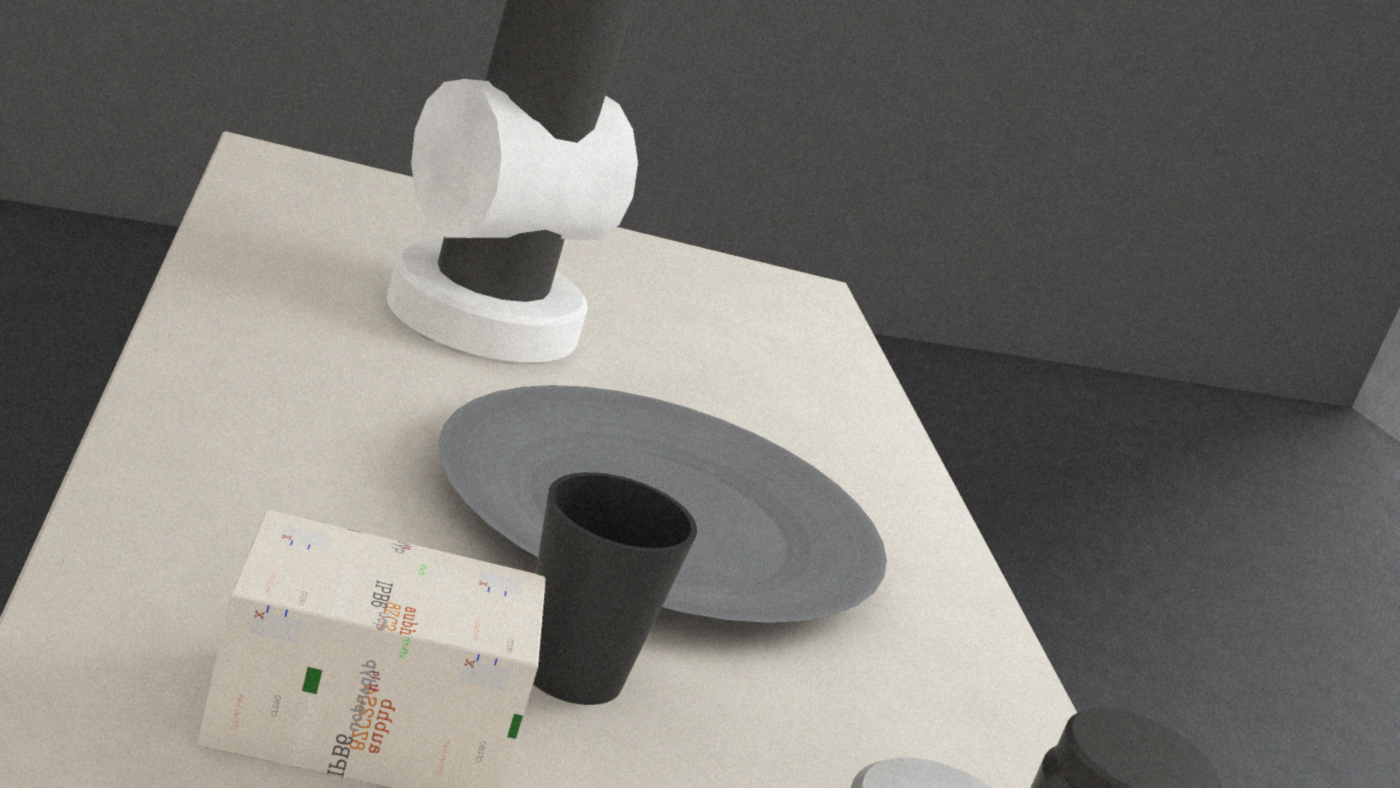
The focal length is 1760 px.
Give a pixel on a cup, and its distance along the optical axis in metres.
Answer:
(604, 580), 0.785 metres

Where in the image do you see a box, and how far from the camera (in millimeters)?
[373, 658], 698 millimeters

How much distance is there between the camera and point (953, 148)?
3851 millimetres

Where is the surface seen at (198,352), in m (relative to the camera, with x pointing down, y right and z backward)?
(-0.025, -0.298, -1.042)

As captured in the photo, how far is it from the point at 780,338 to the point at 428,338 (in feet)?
1.048

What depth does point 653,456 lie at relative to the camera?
1086 millimetres

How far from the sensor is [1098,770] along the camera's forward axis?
65.1cm

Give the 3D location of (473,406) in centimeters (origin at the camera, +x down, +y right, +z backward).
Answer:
(0.7, -13.4, -104.0)

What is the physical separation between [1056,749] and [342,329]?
0.613 meters

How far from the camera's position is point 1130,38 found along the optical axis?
12.699 feet

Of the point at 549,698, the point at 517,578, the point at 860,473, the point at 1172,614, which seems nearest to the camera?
the point at 517,578

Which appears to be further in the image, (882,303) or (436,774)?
(882,303)

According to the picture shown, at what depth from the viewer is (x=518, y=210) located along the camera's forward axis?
1.122m

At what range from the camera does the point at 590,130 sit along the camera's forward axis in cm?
114.5

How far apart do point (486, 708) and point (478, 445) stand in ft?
1.033

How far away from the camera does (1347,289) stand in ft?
14.485

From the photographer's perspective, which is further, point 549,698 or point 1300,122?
point 1300,122

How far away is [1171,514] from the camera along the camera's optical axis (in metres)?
3.520

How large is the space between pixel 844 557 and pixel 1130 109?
315.9cm
